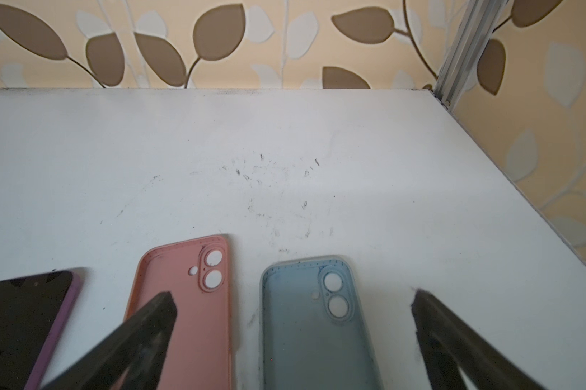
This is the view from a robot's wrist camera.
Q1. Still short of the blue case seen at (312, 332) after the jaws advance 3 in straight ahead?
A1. no

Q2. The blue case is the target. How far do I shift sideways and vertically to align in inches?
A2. right by 0.6, then down by 3.4

